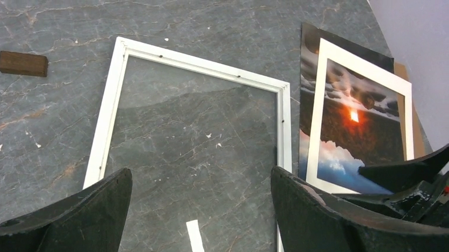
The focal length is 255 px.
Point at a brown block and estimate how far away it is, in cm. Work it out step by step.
Pixel: (22, 64)
Endpoints: (21, 74), (24, 53)
Size in the image = √((24 - 21)² + (74 - 53)²) = 21 px
Actual size ≈ 3.2 cm
Distance from the camera = focal length · actual size / size in the image = 255 · 3.2 / 21 = 38.9 cm
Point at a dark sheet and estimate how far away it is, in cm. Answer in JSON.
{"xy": [307, 70], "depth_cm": 57.8}
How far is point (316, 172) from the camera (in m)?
0.512
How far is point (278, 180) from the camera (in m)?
0.134
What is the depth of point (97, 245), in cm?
10.1
